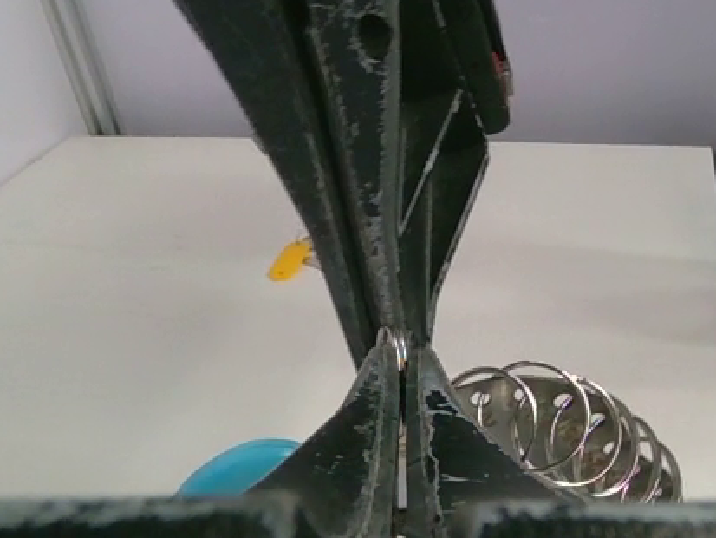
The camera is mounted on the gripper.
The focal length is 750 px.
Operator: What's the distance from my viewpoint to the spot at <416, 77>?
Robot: 190 millimeters.
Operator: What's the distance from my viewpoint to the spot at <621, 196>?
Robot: 619 millimeters.
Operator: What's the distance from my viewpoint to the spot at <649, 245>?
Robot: 555 millimeters.
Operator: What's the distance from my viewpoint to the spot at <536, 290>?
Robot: 528 millimeters.
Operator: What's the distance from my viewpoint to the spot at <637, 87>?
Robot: 721 millimeters.
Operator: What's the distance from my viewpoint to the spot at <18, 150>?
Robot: 821 millimeters.
